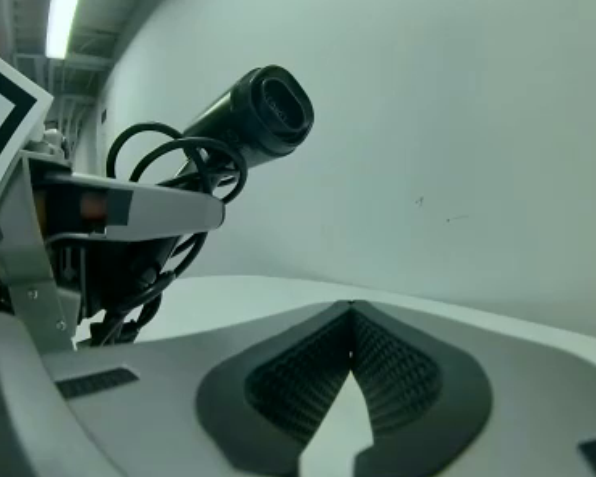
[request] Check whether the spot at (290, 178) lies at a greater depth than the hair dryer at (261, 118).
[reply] Yes.
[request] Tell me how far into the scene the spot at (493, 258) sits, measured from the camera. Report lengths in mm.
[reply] 370 mm.
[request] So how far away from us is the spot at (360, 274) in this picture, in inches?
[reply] 22.5 in.
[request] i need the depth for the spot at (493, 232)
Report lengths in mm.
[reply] 358 mm.
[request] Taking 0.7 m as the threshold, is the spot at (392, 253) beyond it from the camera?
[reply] No.
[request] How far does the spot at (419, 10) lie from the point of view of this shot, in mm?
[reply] 303 mm.
